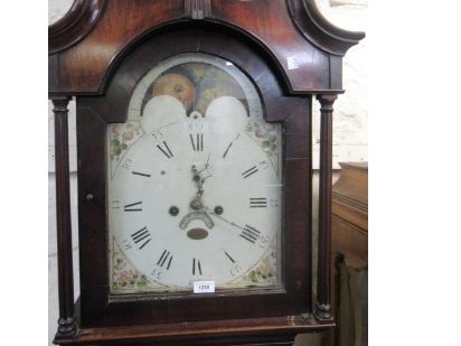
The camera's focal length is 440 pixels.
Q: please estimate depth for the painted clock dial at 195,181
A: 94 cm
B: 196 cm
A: A
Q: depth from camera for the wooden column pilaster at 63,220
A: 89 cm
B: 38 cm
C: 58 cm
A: A
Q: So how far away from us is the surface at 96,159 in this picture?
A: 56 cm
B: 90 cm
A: B
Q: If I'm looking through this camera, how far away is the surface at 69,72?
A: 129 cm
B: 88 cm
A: B
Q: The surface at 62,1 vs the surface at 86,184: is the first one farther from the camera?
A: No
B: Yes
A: B
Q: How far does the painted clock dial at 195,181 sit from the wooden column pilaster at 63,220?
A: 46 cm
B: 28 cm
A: B
